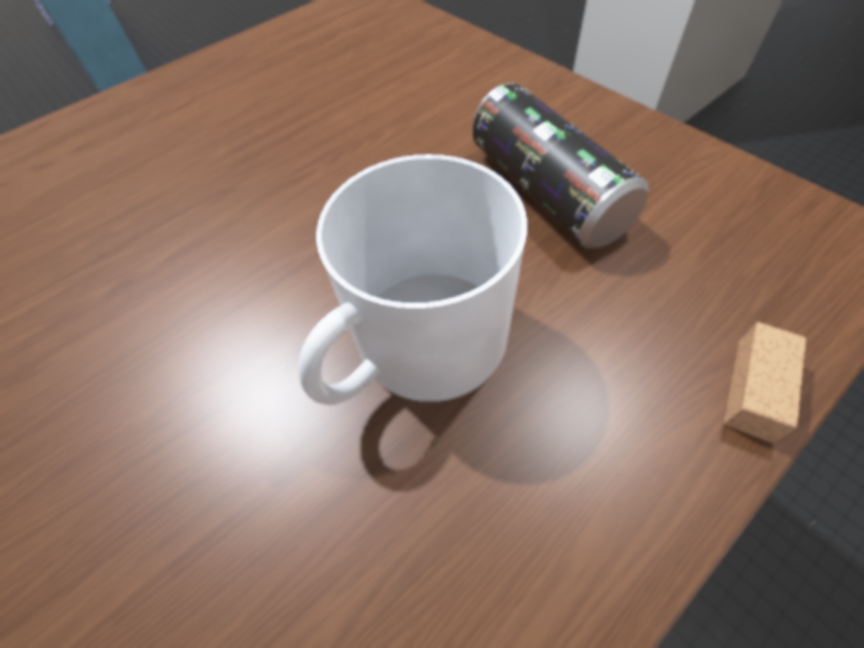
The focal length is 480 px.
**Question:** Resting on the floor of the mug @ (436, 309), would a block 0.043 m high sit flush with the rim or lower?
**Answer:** yes

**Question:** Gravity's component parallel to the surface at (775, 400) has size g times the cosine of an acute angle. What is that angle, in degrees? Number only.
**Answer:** 90

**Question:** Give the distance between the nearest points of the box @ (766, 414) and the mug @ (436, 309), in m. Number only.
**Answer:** 0.120

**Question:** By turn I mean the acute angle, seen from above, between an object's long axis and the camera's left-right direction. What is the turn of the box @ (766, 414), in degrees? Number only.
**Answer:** 63

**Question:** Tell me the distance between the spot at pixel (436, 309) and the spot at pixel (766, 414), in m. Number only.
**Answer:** 0.173

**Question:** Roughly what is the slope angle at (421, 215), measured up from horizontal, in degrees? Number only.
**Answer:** 89

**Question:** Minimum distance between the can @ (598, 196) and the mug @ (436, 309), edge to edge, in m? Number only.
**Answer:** 0.063

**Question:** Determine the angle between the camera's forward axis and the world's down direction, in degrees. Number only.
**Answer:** 33

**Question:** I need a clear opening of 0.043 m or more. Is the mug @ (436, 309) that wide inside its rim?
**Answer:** yes

